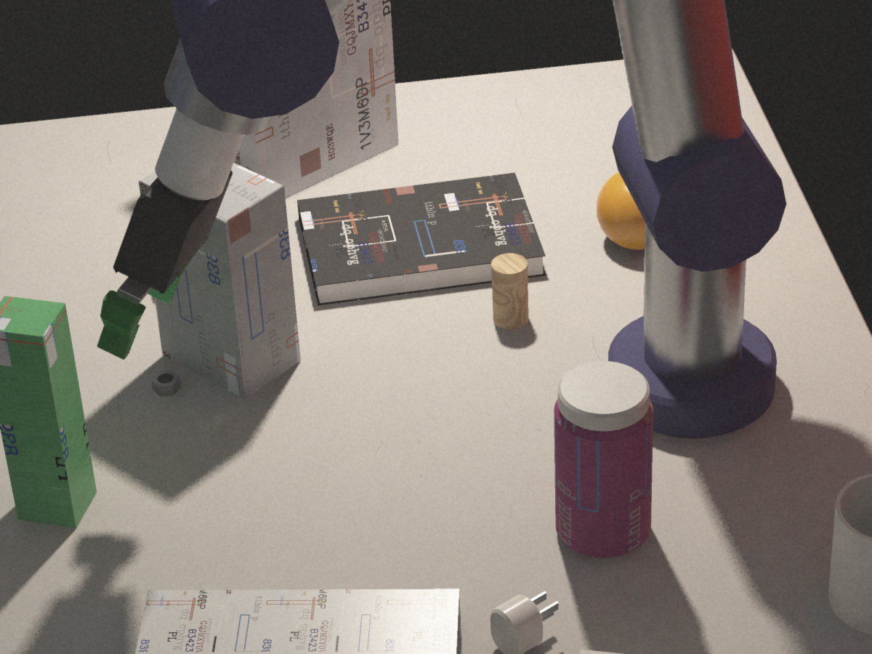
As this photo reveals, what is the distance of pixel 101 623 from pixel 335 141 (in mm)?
585

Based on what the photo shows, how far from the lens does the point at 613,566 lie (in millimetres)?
1636

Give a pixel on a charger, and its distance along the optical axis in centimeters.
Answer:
(519, 623), 154.6 centimeters

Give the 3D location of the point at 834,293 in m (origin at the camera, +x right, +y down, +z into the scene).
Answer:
(0.323, -0.027, 1.887)

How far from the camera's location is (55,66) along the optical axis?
13.352 ft

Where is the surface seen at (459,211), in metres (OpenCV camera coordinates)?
(0.020, -0.097, 1.969)

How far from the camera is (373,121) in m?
2.06

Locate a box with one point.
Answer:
(236,292)

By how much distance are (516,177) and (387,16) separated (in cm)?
17.9

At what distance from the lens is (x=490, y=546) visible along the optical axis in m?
1.66

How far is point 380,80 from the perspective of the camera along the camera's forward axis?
2.05 m

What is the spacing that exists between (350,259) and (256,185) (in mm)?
191

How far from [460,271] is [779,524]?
1.249 ft

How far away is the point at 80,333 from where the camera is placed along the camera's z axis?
1885 millimetres

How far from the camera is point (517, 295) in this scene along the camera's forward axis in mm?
1847

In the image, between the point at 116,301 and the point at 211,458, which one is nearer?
the point at 116,301

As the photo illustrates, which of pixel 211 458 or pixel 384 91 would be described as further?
pixel 384 91

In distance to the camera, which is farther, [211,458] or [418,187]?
[418,187]

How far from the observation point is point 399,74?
399.9cm
